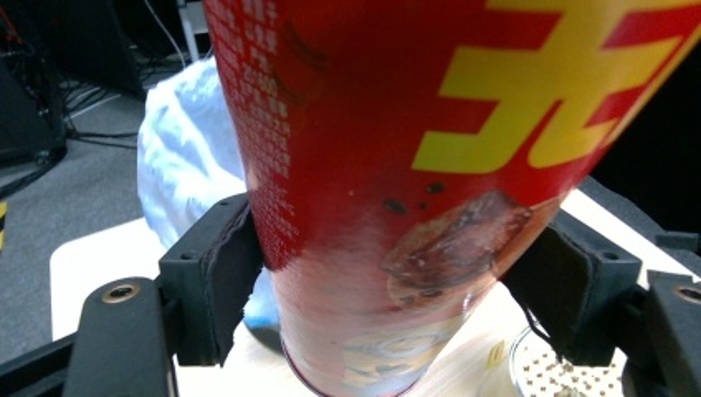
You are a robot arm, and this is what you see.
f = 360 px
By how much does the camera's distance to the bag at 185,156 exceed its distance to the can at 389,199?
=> 223 mm
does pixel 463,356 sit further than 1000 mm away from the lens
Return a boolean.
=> False
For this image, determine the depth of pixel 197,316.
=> 70 mm
